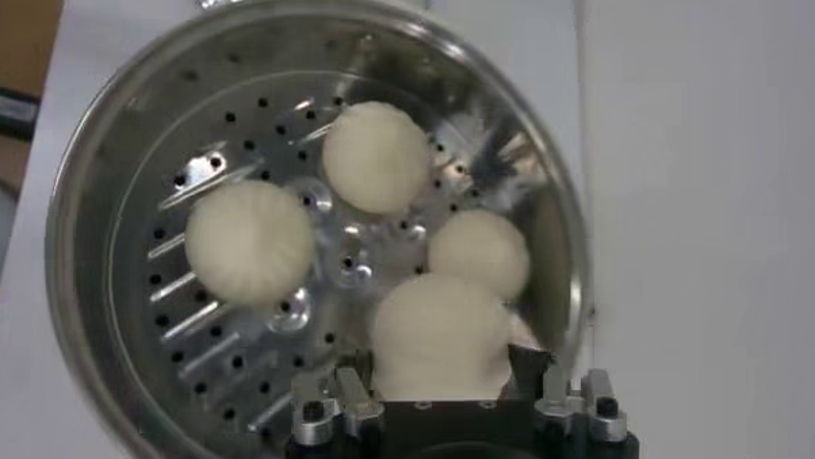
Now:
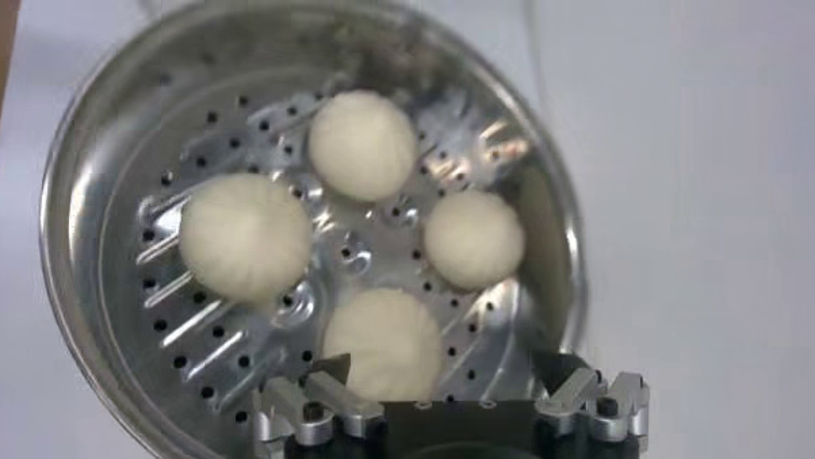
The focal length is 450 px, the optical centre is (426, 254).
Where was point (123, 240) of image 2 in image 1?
[135, 234]
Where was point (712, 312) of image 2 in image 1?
[727, 351]
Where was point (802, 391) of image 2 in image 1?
[812, 448]
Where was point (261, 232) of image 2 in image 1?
[262, 241]
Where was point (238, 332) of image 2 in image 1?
[234, 334]
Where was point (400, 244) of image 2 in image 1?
[403, 258]
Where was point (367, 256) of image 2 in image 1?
[368, 270]
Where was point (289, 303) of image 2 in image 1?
[286, 309]
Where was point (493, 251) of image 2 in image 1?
[497, 273]
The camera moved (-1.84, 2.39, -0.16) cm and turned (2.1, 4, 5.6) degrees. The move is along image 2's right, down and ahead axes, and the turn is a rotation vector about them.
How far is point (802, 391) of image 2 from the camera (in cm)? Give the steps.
Match in image 1: (812, 448)
Lens distortion: small
Corrected for the turn = (812, 448) rotated by (-2.1, -4, -5.6) degrees = (782, 420)
Parallax in y = 420 - 391 = 29 px
Pixels from centre = 420 - 254 = 166 px
Depth = (focal length * move down - pixels from centre * move ahead) / parallax = (450 * 2.39 - 166 * (-0.16)) / 29 = (1075.5 - (-26.56)) / 29 = 1102.06 / 29 = 38.0 cm
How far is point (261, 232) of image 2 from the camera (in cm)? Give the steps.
Match in image 1: (262, 241)
Lens distortion: small
Corrected for the turn = (262, 241) rotated by (-2.1, -4, -5.6) degrees = (226, 275)
Parallax in y = 275 - 232 = 43 px
Pixels from centre = 275 - 254 = 21 px
Depth = (focal length * move down - pixels from centre * move ahead) / parallax = (450 * 2.39 - 21 * (-0.16)) / 43 = (1075.5 - (-3.36)) / 43 = 1078.86 / 43 = 25.1 cm
